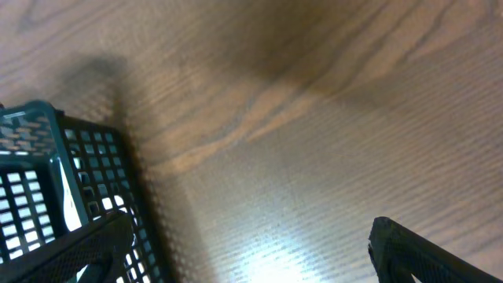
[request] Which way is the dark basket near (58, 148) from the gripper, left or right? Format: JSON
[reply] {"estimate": "left"}
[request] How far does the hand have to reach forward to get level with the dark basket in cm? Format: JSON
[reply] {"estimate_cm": 9.1}
